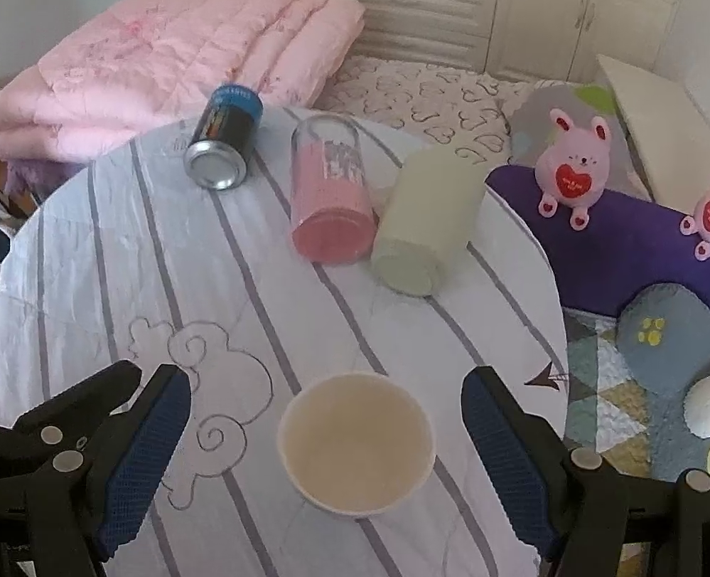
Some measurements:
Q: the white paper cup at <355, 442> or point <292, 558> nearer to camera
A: The white paper cup at <355, 442>
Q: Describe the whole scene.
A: A dark gripper reaches over a round table with a striped white cover, with a pale round cup between its jaws. A dark can with a blue end, a pink container and a pale green one lie further back on the table. Behind it are pink bedding, white cabinets and pink bunny figures on a purple surface.
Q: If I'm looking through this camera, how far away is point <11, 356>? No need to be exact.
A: Approx. 29 cm
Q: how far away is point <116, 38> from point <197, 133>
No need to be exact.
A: Approx. 103 cm
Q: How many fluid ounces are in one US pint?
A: 16 fluid ounces
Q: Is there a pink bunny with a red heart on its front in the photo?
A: Yes, a pink bunny with a red heart is on the right side.
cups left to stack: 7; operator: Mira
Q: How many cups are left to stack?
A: There are 7 cups left to stack.
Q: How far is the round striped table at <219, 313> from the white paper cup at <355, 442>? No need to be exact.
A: Approx. 18 cm
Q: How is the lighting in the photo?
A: Soft and fairly even
